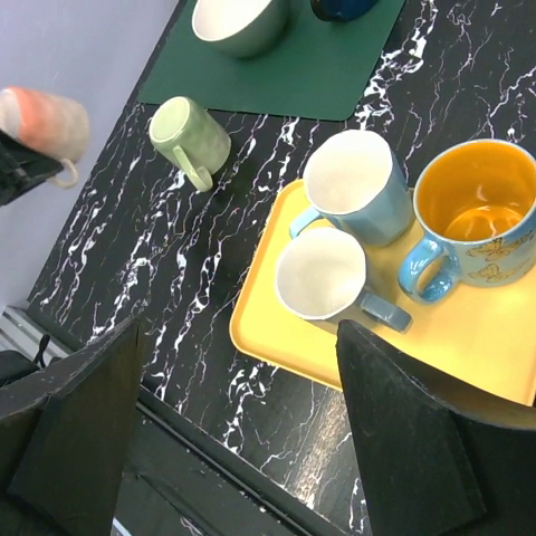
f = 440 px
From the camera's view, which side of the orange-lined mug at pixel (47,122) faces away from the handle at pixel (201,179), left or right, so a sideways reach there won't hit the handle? left
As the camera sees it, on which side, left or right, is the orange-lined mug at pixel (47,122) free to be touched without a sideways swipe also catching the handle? left
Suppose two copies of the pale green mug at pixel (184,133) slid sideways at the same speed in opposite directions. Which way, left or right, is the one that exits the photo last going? right
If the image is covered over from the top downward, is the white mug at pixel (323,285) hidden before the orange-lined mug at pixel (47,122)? no
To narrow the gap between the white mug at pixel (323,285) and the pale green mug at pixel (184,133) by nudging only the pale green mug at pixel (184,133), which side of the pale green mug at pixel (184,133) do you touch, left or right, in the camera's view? left
